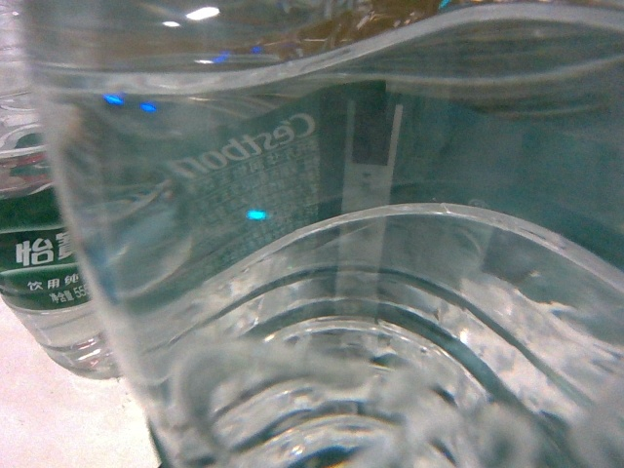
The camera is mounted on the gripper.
Seen from the camera, pixel (65, 415) lies at a depth of 7.3 inches.
The depth gap between pixel (18, 225) and the farther pixel (88, 356) is 2.2 inches.
Relative to the camera, pixel (65, 262) sits at a depth of 5.7 inches.
Between pixel (46, 394) and pixel (65, 415), the distance is 0.7 inches.
The camera sees pixel (46, 394) at a depth of 7.6 inches.
The camera is separated from pixel (40, 445) by 6.9 inches.
Pixel (46, 194) is at a depth of 5.1 inches.
